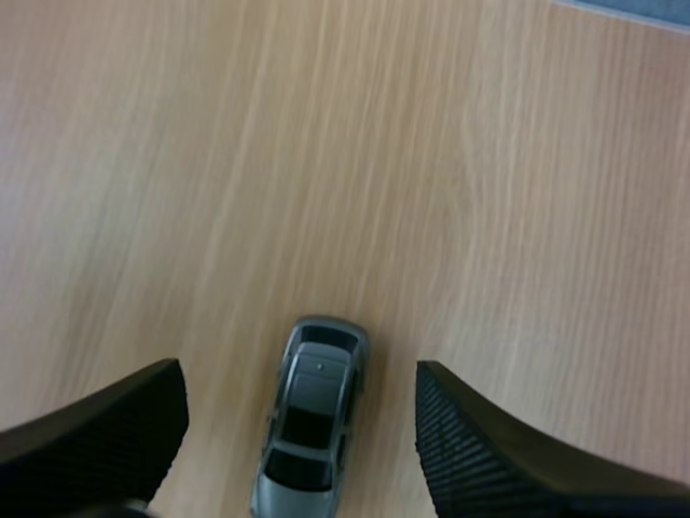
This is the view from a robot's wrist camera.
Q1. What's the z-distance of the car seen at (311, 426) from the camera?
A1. About 119mm.

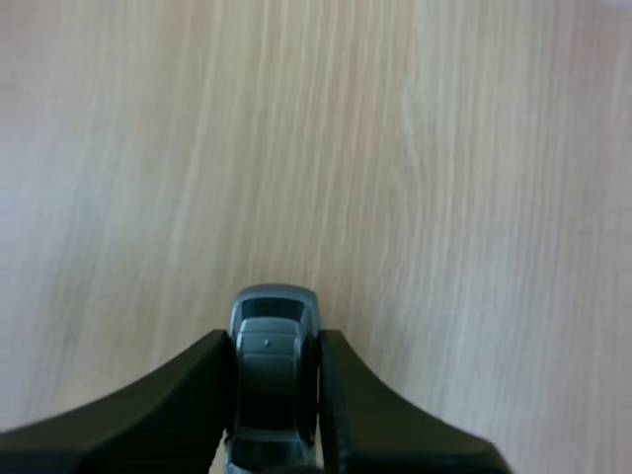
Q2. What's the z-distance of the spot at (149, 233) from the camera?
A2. About 144mm.

